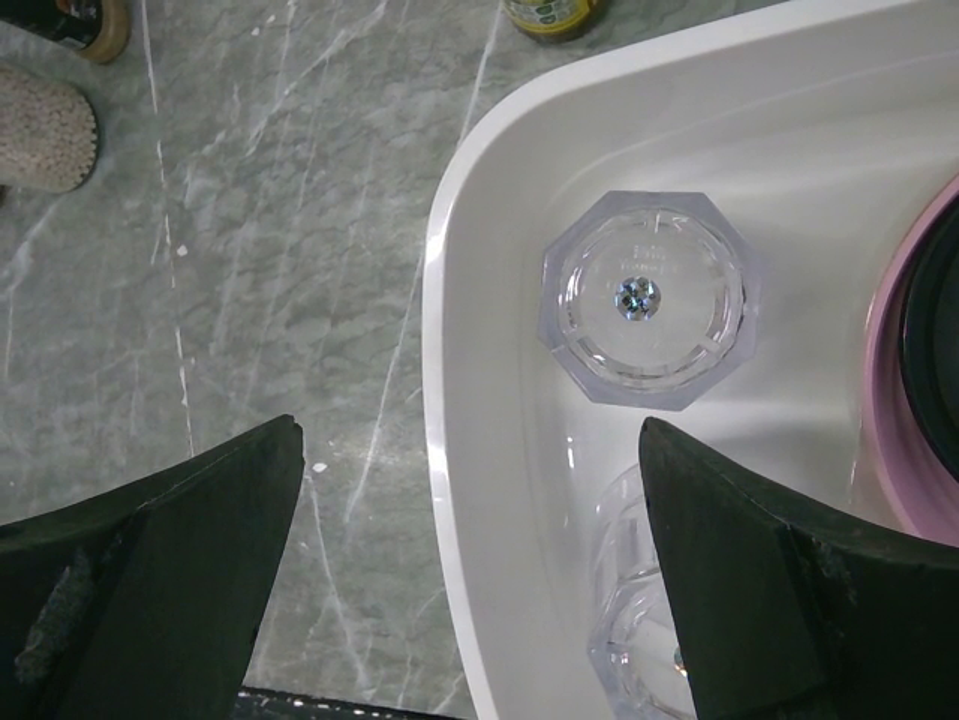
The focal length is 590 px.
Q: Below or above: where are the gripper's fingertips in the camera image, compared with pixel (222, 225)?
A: below
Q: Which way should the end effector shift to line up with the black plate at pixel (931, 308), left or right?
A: right
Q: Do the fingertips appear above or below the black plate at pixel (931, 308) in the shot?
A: below
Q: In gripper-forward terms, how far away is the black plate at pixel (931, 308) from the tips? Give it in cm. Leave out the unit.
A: 5.7
